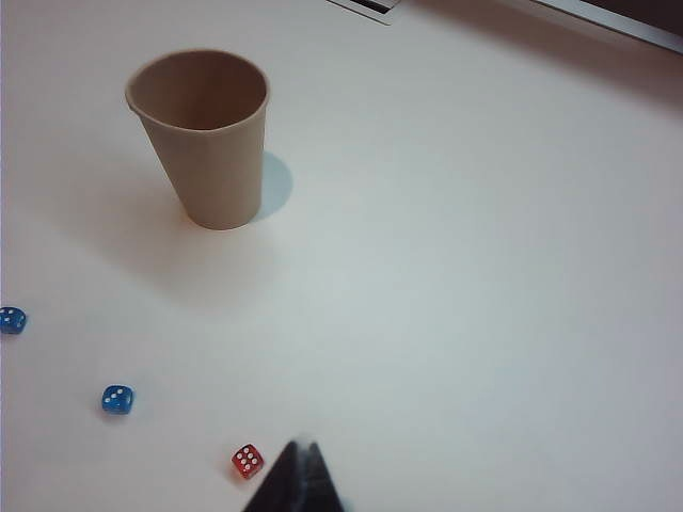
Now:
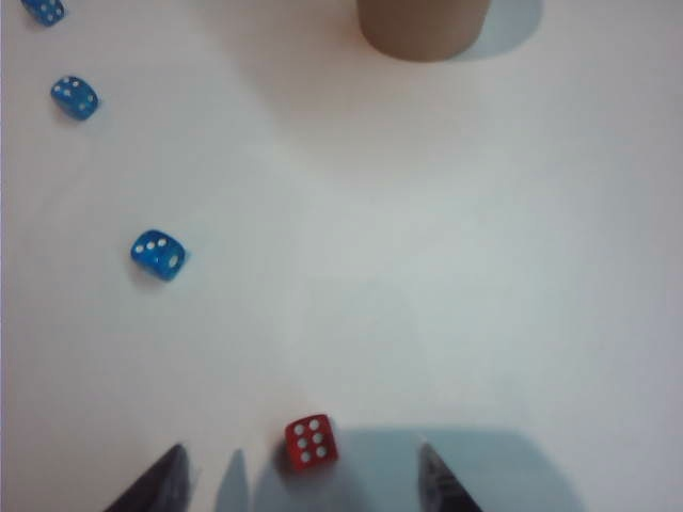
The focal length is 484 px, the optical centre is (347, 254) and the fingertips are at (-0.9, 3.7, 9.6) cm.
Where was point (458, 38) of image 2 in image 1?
[249, 206]
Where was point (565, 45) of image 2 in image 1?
[312, 194]
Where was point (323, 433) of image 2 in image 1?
[252, 452]
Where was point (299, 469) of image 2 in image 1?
[245, 475]
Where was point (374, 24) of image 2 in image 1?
[197, 213]
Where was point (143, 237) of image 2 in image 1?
[107, 392]
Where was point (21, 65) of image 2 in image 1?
out of view
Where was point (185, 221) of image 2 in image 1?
[124, 371]
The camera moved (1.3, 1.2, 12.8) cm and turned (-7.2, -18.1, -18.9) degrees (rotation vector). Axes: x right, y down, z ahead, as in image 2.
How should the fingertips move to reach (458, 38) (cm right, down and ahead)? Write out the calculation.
Same point in image 1: (249, 206)
Lens distortion: small
With the camera's turn undone = (249, 206) rotated by (7.2, 18.1, 18.9) degrees = (432, 140)
Disparity in y = 140 - 38 = 102 px
Pixels from centre = 140 - 254 = -114 px
Depth = (focal length * move down - pixels from centre * move ahead) / disparity = (484 * 1.2 - (-114) * 12.8) / 102 = (580.8 - (-1459.2)) / 102 = 2040 / 102 = 20.0 cm
Right of the camera ≈ 4.5 cm
Down from the camera ≈ -8.8 cm
Offset = (right, down, depth) - fingertips = (4.5, -8.8, 20.0) - (-0.9, 3.7, 9.6) = (5.4, -12.5, 10.4) cm
Between the fingers? no
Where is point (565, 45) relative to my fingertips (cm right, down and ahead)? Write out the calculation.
Same point in image 1: (312, 194)
Lens distortion: small
With the camera's turn undone = (312, 194) rotated by (7.2, 18.1, 18.9) degrees = (499, 146)
Disparity in y = 146 - 45 = 101 px
Pixels from centre = 146 - 254 = -108 px
Depth = (focal length * move down - pixels from centre * move ahead) / disparity = (484 * 1.2 - (-108) * 12.8) / 101 = (580.8 - (-1382.4)) / 101 = 1963.2 / 101 = 19.4 cm
Right of the camera ≈ 8.6 cm
Down from the camera ≈ -8.3 cm
Offset = (right, down, depth) - fingertips = (8.6, -8.3, 19.4) - (-0.9, 3.7, 9.6) = (9.5, -12.0, 9.8) cm
Between the fingers? no
